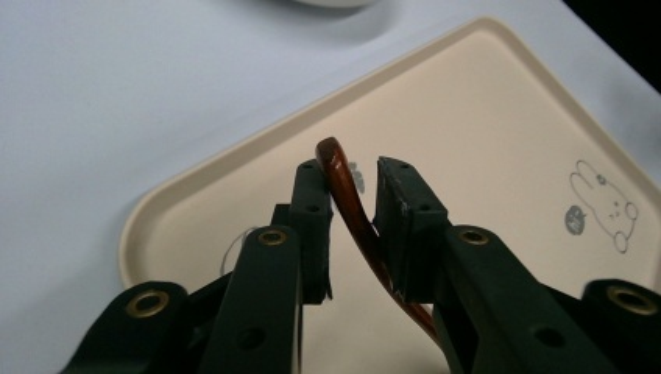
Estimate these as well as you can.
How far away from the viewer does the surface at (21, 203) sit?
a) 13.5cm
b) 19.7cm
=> a)
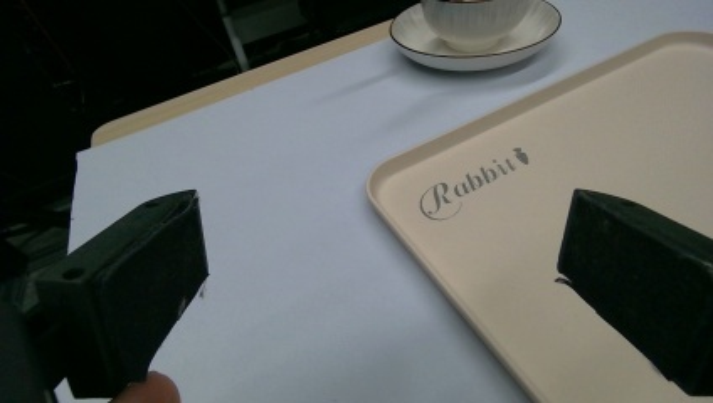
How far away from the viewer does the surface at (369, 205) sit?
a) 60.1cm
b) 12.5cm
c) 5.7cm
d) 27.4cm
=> d)
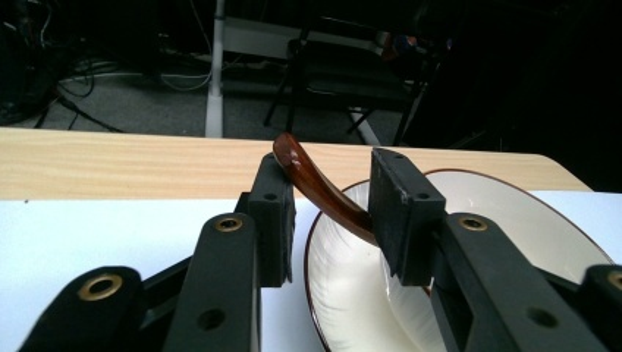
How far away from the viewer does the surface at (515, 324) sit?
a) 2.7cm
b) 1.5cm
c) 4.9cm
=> c)
